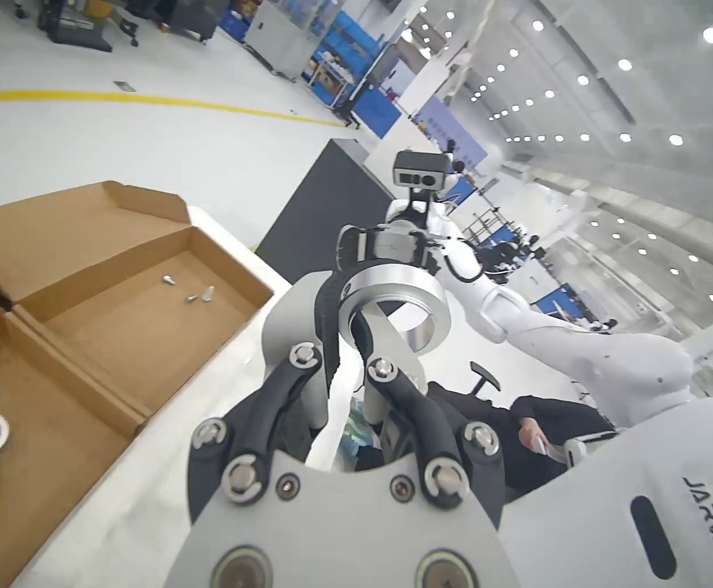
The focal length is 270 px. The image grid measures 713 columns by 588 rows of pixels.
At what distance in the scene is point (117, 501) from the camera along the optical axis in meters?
0.279

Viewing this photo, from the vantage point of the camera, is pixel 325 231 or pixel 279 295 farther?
pixel 325 231

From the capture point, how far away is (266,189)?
2470mm

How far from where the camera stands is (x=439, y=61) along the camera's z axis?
5742mm

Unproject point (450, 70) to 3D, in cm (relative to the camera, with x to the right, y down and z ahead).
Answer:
(213.7, -505.1, 599.7)

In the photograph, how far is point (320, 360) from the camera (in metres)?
0.087

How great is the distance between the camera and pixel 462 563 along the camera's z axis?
48 millimetres

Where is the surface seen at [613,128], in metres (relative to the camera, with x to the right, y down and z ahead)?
(5.367, -3.455, 5.385)

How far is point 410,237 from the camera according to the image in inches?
14.18

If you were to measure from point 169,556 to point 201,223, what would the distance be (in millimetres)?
624

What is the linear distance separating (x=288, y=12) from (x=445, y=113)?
12.091ft

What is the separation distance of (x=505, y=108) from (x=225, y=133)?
6.832 meters

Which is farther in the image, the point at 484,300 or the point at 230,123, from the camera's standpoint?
the point at 230,123

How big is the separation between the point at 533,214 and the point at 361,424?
22.548ft

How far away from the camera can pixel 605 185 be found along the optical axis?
5.856 meters

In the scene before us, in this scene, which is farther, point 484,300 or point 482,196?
point 482,196

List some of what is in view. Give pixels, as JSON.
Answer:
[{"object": "ring", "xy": [394, 305]}]

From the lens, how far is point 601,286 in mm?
5869
